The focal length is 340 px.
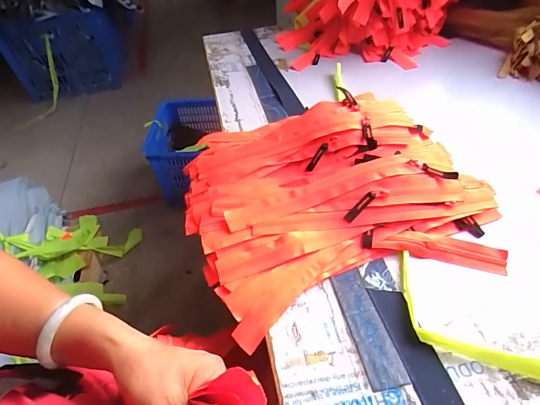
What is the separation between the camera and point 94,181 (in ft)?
5.89

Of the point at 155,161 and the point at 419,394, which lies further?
the point at 155,161

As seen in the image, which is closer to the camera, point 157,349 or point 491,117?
point 157,349

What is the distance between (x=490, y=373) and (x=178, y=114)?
1.54 m

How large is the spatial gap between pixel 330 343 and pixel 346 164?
24.1 centimetres

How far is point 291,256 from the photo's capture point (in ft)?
1.35

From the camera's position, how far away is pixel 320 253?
41.8 cm

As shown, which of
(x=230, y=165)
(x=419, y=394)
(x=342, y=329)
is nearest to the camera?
(x=419, y=394)

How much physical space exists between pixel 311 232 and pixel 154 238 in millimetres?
1159

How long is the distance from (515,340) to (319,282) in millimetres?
212

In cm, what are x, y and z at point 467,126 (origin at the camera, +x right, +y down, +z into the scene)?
(48.2, -18.6, 82.2)

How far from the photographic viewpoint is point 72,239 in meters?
1.24

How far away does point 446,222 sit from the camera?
44.6 centimetres

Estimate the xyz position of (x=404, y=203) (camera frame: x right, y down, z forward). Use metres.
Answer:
(0.175, 0.001, 0.439)

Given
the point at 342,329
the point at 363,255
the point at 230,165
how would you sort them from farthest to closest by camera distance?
the point at 230,165, the point at 363,255, the point at 342,329

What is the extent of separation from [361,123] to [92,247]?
1.16 metres

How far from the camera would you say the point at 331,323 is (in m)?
0.38

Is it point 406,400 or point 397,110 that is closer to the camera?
point 406,400

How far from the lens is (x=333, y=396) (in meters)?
0.33

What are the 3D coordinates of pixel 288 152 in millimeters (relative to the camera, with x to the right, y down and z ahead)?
(28, -74, 503)

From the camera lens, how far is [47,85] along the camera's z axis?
6.765 feet

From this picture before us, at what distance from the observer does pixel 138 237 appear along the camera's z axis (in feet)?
4.60

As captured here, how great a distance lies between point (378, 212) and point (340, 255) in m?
0.07
